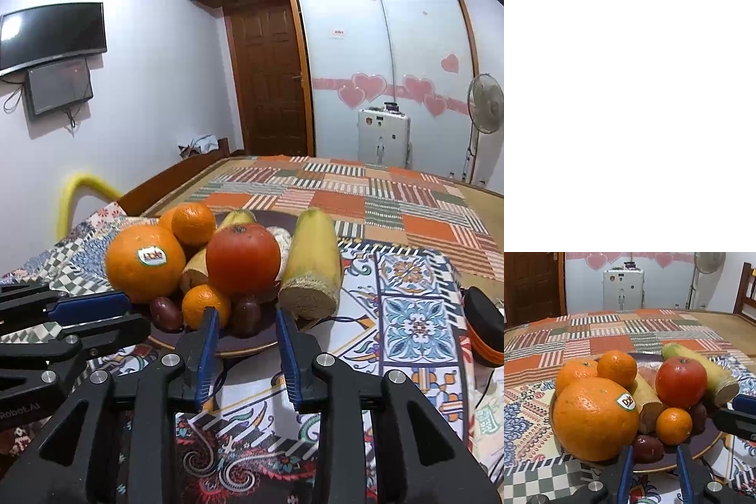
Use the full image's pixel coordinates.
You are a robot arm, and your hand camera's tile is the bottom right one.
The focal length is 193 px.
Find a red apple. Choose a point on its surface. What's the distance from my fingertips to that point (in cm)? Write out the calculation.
Where the fingertips would meet: pixel (656, 451), depth ≈ 13.1 cm
Red apple: pixel (681, 383), depth ≈ 16.2 cm
Forward = object depth − fingertip depth = 16.2 − 13.1 = 3.1 cm
Right of the fingertips ≈ 2.1 cm
Down from the fingertips ≈ -5.0 cm
Total distance = √(forward² + right² + down²) = √(3.1² + 2.1² + (-5.0)²) = 6.2 cm
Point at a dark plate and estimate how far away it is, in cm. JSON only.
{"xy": [704, 443], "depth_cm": 16.5}
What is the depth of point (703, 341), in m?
0.888
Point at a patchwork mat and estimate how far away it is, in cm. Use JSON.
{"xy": [608, 339], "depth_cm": 81.6}
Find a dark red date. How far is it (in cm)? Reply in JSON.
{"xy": [648, 449], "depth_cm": 15.0}
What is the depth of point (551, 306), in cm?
205.7
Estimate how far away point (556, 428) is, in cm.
12.4
